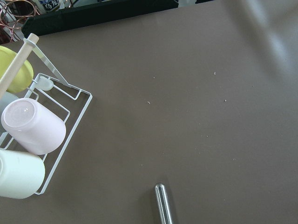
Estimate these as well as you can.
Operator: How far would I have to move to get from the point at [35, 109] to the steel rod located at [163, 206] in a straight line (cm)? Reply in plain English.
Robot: Roughly 29.0 cm.
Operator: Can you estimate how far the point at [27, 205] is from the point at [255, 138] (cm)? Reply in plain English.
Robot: It comes to 49.8 cm.
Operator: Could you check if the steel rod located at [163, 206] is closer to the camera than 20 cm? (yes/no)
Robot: no
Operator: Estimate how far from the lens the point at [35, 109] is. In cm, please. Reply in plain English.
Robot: It's 31.7 cm away.
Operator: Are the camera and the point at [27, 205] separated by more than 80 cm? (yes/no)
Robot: no
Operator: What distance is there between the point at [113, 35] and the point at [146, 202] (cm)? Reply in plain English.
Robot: Best guess: 39.7 cm.
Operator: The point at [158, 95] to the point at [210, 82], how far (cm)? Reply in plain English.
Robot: About 12.8 cm apart.
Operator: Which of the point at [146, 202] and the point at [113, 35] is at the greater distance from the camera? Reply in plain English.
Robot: The point at [113, 35] is the farther one.
